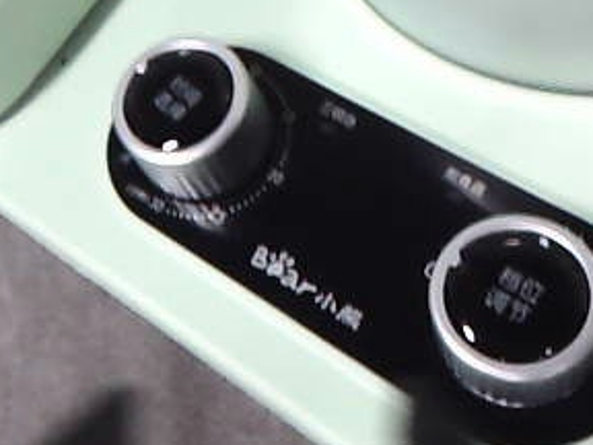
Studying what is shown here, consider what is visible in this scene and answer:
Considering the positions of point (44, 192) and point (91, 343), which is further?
point (91, 343)

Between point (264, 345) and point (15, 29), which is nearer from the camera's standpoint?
point (264, 345)

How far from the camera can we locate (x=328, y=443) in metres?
0.199

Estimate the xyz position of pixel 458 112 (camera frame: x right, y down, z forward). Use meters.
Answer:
(0.037, -0.026, 0.216)

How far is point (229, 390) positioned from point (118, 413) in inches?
1.32

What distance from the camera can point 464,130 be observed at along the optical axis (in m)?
0.214

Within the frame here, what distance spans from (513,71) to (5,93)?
12.6cm

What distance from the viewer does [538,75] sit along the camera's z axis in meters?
0.207

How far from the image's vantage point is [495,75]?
21.4cm

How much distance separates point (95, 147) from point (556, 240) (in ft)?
0.380

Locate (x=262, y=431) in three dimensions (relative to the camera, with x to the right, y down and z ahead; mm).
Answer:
(-9, 57, 257)

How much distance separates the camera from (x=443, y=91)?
0.218 meters

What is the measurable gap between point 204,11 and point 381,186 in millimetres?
70

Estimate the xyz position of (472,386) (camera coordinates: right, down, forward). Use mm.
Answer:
(35, 32, 187)

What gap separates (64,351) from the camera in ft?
0.914

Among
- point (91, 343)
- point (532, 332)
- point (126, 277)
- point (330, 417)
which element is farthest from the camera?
point (91, 343)

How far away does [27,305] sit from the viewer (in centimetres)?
28.6

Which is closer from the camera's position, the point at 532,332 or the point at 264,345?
the point at 532,332

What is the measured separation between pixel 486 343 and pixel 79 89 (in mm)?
126

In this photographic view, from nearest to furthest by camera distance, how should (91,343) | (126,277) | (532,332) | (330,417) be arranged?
(532,332), (330,417), (126,277), (91,343)

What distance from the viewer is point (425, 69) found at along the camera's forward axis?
22.1 cm

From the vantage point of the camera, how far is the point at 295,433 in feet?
0.837

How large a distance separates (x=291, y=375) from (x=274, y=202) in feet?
0.132
